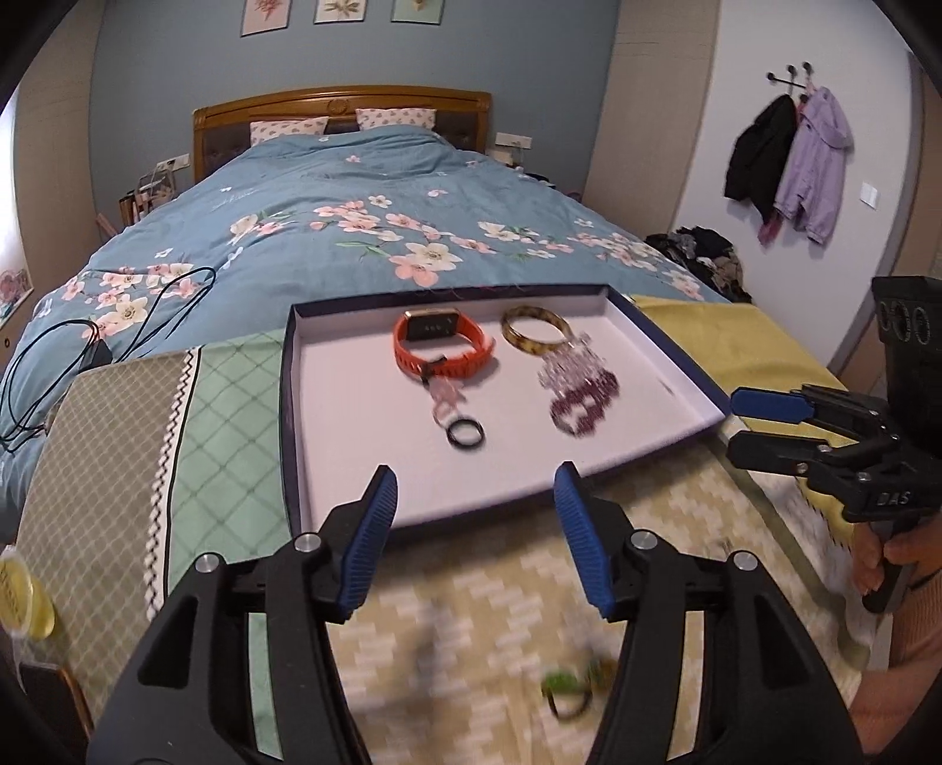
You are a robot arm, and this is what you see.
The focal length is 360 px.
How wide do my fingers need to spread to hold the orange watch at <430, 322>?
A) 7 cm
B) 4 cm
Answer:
A
